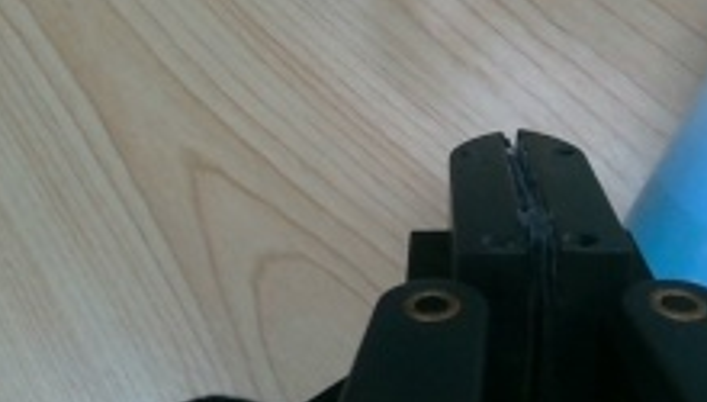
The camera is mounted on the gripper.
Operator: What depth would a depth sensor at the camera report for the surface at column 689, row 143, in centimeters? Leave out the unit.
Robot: 10.9
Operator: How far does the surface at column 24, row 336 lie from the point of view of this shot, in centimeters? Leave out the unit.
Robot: 15.8
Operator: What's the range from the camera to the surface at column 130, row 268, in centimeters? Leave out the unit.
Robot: 15.4
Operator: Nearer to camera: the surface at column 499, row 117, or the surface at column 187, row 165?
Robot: surface at column 499, row 117
